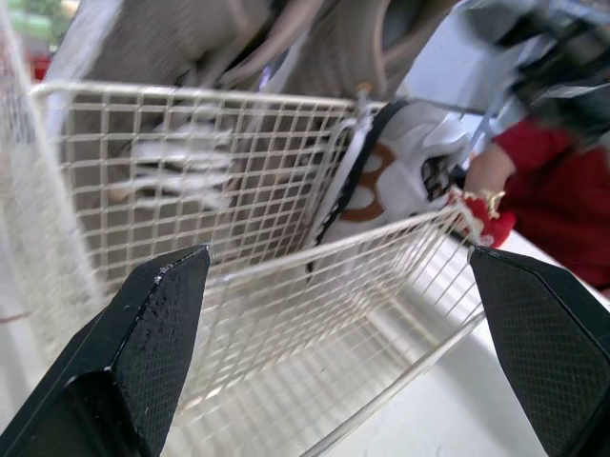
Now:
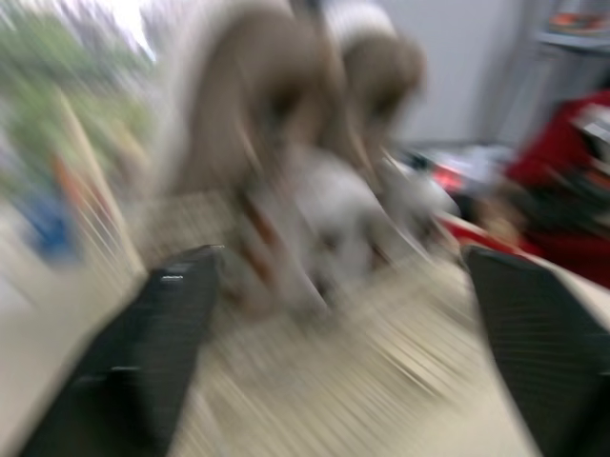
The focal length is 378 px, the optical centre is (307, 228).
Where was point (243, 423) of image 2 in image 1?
[204, 372]
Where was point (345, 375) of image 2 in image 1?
[323, 335]
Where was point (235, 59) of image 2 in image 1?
out of view
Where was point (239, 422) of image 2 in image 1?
[200, 371]
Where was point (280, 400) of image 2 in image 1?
[249, 353]
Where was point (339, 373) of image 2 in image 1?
[317, 332]
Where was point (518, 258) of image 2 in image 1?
on the gripper
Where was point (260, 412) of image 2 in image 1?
[225, 363]
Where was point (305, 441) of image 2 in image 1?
[270, 401]
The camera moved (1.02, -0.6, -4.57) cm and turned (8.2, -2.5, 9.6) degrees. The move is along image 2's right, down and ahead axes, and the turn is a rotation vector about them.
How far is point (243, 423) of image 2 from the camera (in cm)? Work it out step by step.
Same point in image 1: (204, 372)
Lens distortion: small
Corrected for the turn = (204, 372) rotated by (-8.2, 2.5, -9.6) degrees = (246, 451)
Disparity in y = 451 - 423 = 28 px
Pixels from centre = 451 - 228 = 223 px
Depth = (focal length * move down - pixels from centre * move ahead) / disparity = (378 * (-0.6) - 223 * (-4.57)) / 28 = (-226.8 - (-1019.11)) / 28 = 792.31 / 28 = 28.3 cm
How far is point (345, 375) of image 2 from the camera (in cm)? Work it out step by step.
Same point in image 1: (323, 335)
Lens distortion: small
Corrected for the turn = (323, 335) rotated by (-8.2, 2.5, -9.6) degrees = (364, 391)
Disparity in x = 364 - 345 = 19 px
Pixels from centre = 364 - 307 = 57 px
Depth = (focal length * move right - pixels from centre * move ahead) / disparity = (378 * 1.02 - 57 * (-4.57)) / 19 = (385.56 - (-260.49)) / 19 = 646.05 / 19 = 34.0 cm
